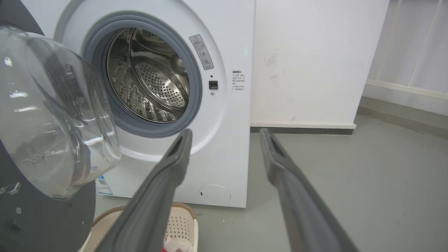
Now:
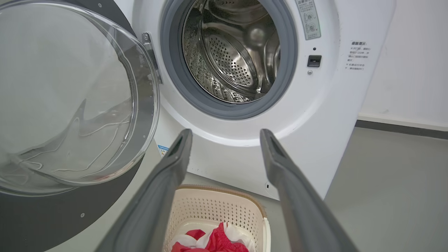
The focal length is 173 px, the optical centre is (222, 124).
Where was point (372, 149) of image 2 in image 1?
[289, 149]
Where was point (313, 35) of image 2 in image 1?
[209, 67]
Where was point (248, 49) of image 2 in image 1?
[176, 75]
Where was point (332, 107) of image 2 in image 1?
[232, 118]
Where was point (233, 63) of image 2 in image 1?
[165, 87]
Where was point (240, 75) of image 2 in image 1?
[173, 98]
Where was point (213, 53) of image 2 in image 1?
[145, 78]
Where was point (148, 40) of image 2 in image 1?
[70, 70]
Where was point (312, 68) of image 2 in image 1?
[213, 90]
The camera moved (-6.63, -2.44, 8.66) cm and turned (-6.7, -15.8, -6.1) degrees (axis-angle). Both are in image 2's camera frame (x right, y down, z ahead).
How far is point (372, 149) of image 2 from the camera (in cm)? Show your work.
Same point in image 1: (289, 149)
Lens distortion: too large to triangulate
Depth by eye: about 76.2 cm
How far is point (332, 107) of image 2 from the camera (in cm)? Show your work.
Same point in image 1: (232, 118)
Lens distortion: small
Without the rotation = (232, 118) rotated by (6.7, 15.8, 6.1) degrees = (284, 100)
Parallax in x = 284 - 332 = -48 px
Pixels from centre = 284 - 222 = 62 px
Depth = (focal length * move right - pixels from centre * move ahead) / parallax = (173 * (-6.63) - 62 * 8.66) / (-48) = (-1146.99 - 536.92) / (-48) = -1683.91 / (-48) = 35.1 cm
